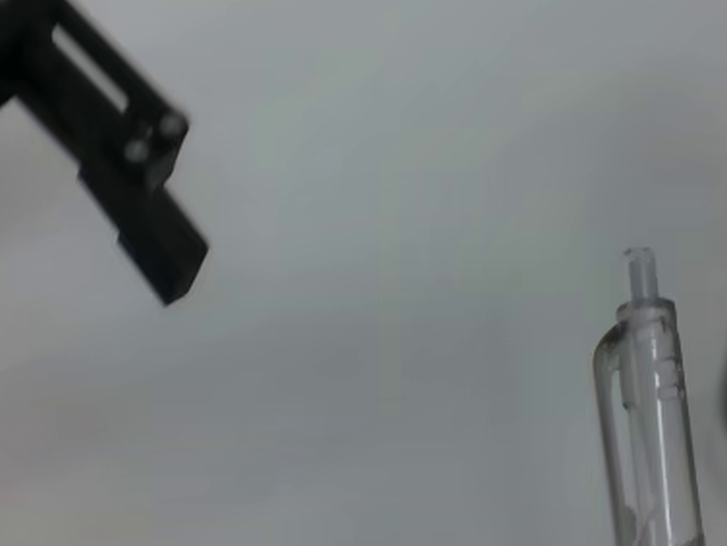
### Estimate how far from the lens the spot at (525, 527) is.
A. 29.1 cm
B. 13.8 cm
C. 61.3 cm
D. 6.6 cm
A

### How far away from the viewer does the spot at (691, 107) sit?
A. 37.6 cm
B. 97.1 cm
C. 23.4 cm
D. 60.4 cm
A

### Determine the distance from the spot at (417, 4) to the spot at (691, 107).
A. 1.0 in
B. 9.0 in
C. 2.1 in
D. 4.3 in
D

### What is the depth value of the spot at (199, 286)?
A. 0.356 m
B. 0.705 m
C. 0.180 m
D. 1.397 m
A

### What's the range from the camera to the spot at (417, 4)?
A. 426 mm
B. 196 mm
A

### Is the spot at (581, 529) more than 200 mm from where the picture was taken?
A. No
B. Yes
B

